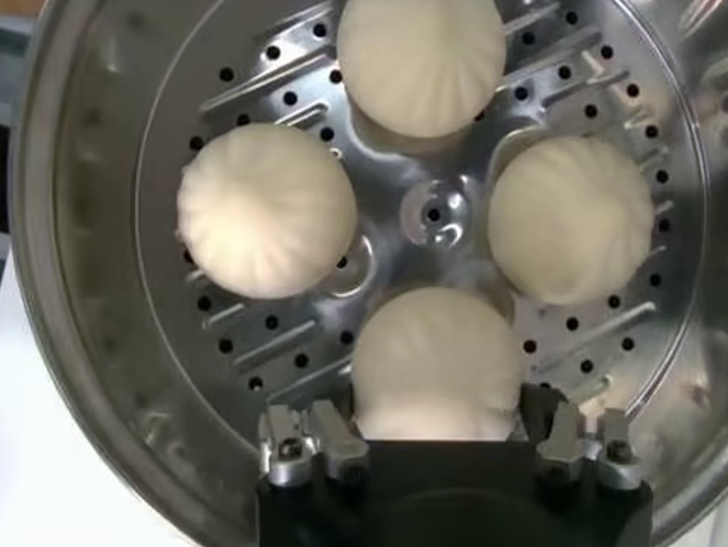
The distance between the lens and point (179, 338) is 10 in.
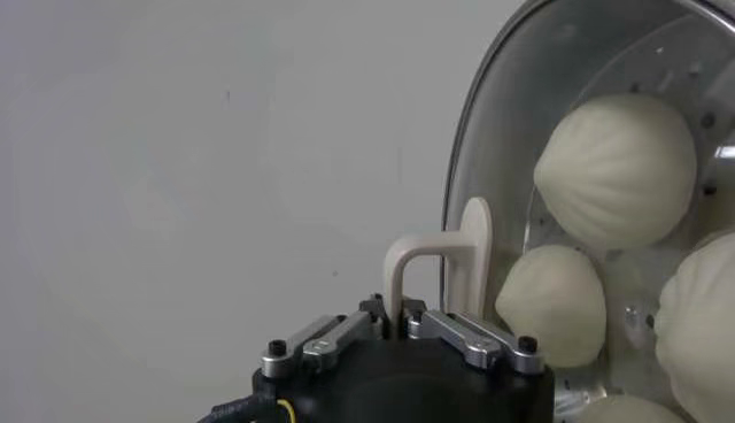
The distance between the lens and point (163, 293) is 19 in.
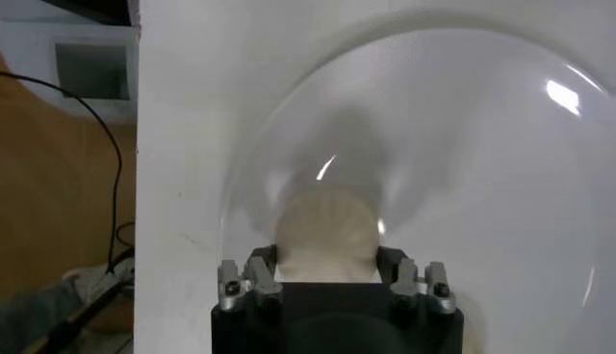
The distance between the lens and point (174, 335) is 10 in.
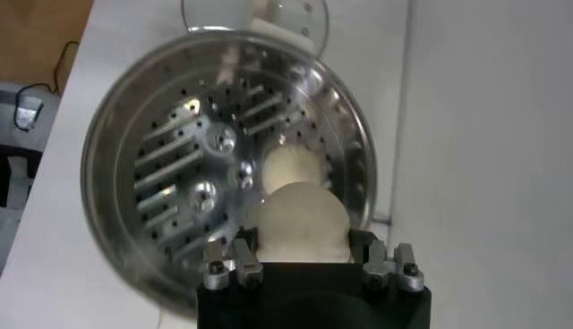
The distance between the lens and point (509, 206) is 14 in.
